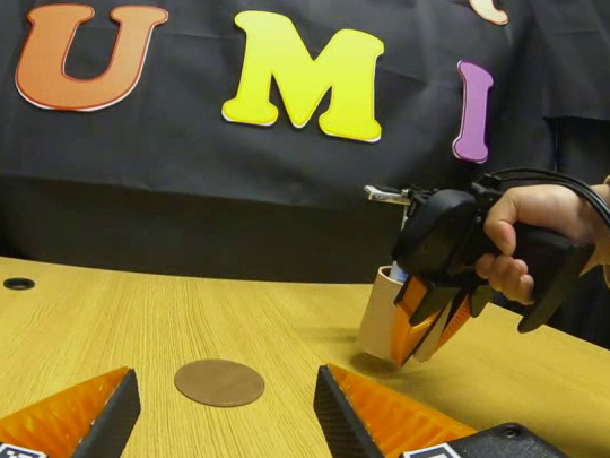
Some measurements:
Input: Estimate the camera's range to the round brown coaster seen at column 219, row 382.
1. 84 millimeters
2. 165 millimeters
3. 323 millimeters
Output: 3
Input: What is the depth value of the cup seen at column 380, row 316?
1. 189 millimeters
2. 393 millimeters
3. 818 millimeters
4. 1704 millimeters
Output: 2
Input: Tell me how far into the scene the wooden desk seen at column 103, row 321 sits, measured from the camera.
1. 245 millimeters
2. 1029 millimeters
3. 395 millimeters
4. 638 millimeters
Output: 3
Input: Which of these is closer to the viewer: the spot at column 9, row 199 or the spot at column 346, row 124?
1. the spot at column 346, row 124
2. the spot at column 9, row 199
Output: 2
